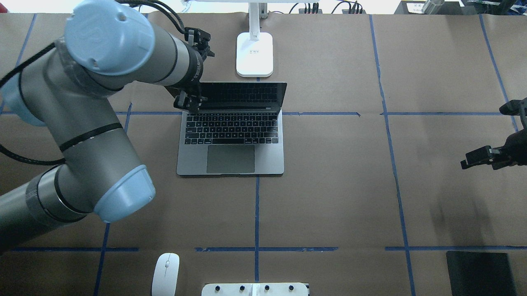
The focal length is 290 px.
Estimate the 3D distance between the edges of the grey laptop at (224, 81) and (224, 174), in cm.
29.7
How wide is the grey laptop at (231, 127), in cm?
31.0
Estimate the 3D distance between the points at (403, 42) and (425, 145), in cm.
38.4
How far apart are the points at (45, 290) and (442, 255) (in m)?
1.015
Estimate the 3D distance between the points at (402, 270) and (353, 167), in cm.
29.3
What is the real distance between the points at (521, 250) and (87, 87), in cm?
104.1
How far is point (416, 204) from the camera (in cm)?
80.0
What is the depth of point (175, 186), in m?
0.818
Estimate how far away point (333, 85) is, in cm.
93.7
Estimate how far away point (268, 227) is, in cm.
77.6
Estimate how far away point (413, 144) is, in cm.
86.3
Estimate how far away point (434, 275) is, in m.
0.738
